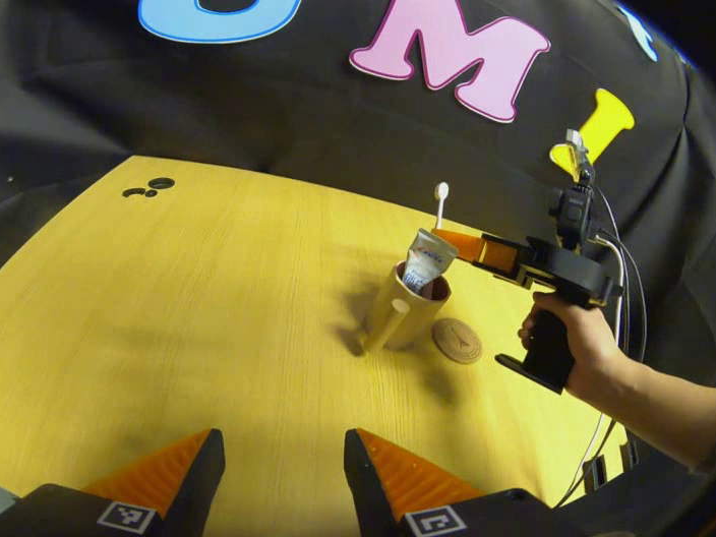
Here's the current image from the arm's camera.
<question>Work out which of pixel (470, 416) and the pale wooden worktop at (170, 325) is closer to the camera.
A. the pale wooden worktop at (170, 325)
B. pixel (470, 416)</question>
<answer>A</answer>
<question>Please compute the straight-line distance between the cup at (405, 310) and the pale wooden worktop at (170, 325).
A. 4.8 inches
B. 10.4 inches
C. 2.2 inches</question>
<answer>B</answer>
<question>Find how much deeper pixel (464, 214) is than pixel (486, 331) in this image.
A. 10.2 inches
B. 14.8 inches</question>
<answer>A</answer>
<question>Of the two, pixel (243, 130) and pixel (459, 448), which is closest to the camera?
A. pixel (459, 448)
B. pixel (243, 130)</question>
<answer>A</answer>
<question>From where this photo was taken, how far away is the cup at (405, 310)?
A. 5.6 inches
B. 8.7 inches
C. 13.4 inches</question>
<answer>C</answer>
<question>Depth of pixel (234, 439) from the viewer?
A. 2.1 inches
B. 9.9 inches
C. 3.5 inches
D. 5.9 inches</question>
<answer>B</answer>
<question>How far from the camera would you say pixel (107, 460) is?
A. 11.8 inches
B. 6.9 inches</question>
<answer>B</answer>
